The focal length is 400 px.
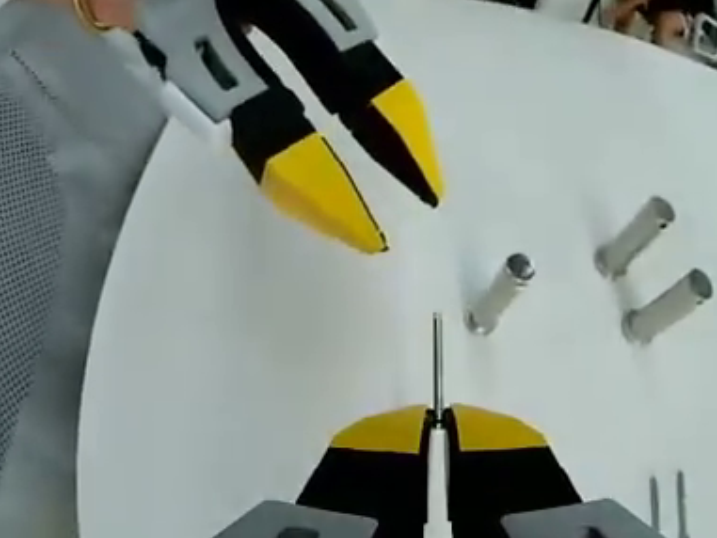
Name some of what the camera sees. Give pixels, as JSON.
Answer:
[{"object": "cotter pin", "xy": [437, 356]}]

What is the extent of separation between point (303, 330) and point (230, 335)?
40mm

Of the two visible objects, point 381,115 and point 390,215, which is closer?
point 381,115

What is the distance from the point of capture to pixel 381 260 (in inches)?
8.90

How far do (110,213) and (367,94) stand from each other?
228 millimetres

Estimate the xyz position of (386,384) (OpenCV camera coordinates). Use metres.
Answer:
(0.013, 0.058, 0.192)

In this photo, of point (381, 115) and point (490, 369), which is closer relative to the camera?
point (381, 115)

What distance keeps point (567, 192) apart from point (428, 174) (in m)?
0.171

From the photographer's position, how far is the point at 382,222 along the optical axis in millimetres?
239

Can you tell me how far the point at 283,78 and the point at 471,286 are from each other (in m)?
0.234

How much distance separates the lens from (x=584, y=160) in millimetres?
274

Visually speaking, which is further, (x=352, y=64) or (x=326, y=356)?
(x=326, y=356)

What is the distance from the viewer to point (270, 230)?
0.769 feet

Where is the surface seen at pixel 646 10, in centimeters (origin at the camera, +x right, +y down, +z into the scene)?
(148.3, -135.8, 136.0)

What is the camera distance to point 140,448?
0.557 feet

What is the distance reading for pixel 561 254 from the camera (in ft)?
0.756

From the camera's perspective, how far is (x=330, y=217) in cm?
12.4

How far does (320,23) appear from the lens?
0.426 ft
